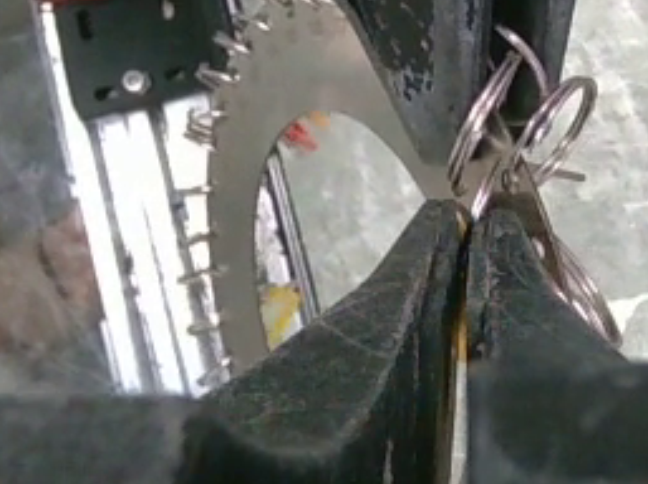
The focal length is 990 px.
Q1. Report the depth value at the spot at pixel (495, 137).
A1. 15.0 cm

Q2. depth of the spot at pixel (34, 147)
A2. 52.1 cm

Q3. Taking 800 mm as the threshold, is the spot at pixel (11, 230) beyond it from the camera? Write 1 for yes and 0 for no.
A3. 0

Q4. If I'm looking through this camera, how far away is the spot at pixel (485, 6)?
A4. 13.8 cm

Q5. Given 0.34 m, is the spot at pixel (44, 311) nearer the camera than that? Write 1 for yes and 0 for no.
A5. 0

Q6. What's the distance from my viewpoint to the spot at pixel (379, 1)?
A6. 15.4 cm

